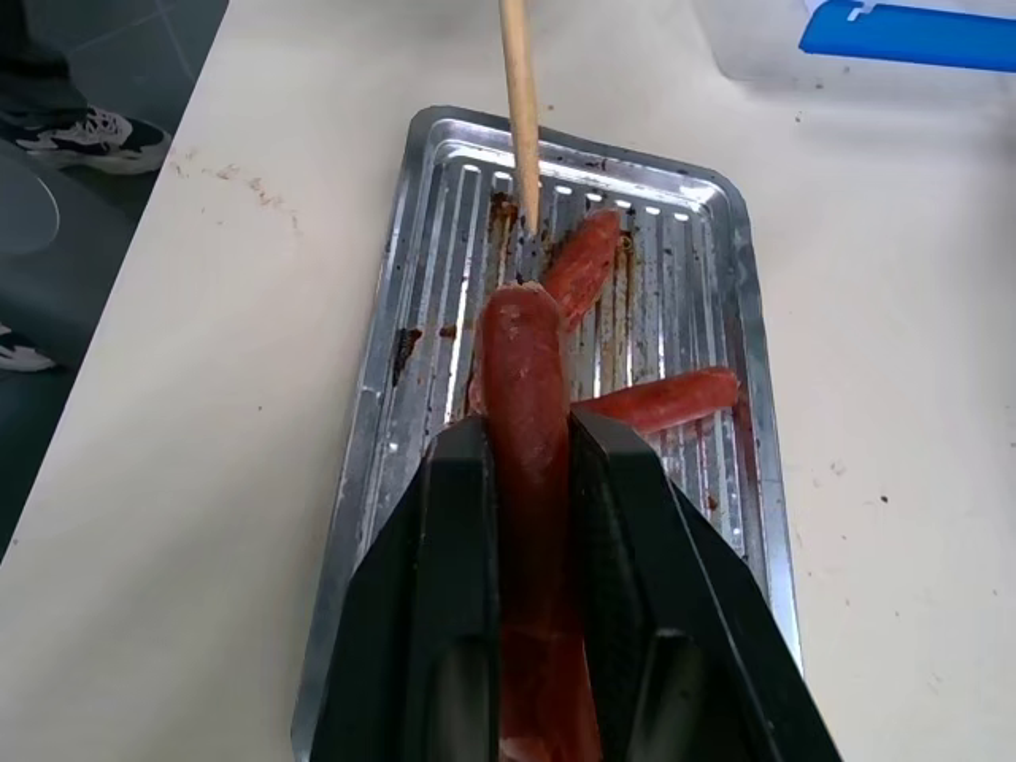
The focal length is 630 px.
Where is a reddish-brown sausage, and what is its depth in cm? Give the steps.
Pixel: (658, 405)
Opposite edges: (654, 381), (665, 428)
Size in pixels = sqrt((665 - 654)^2 + (428 - 381)^2) = 48 px
Physical size: about 1.5 cm
Distance = focal length * physical size / size in pixels = 630 * 1.5 / 48 = 19.7 cm
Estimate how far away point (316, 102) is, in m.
0.238
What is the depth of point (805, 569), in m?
0.203
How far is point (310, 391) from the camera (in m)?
0.191
